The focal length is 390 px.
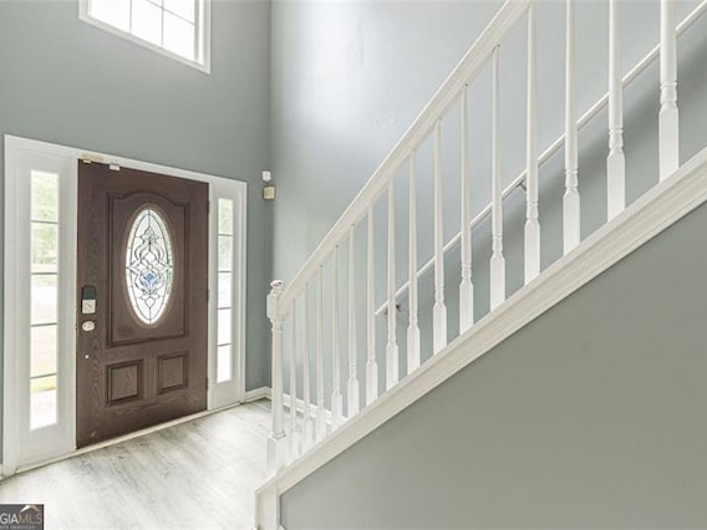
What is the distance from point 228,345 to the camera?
368 centimetres

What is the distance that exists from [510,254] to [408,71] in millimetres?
1541

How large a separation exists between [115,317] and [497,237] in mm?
2881

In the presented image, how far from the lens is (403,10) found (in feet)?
9.12

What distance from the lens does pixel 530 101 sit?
1162mm

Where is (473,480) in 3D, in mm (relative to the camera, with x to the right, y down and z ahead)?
(397, 712, 1266)

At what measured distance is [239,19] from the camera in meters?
3.68

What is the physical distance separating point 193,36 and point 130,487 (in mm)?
3534

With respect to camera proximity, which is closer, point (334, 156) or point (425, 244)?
point (425, 244)

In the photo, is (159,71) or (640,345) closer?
(640,345)

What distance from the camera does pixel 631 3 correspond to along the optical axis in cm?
185

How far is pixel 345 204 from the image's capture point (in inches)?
126

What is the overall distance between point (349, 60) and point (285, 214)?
146 cm

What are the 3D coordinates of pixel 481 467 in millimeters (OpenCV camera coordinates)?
(416, 659, 1249)

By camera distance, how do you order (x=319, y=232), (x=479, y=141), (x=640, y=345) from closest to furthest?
(x=640, y=345)
(x=479, y=141)
(x=319, y=232)

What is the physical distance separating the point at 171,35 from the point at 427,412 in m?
3.64

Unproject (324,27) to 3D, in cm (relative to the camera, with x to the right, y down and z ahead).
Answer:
(-25, -206, 337)

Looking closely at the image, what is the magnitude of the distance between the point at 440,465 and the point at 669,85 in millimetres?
1315

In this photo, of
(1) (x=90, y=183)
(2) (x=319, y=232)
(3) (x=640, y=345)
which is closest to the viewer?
(3) (x=640, y=345)

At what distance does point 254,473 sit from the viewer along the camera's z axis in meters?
2.52

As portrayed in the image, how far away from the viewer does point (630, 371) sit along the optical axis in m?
0.99

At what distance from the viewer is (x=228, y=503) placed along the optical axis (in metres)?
2.21

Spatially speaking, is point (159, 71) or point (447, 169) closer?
point (447, 169)
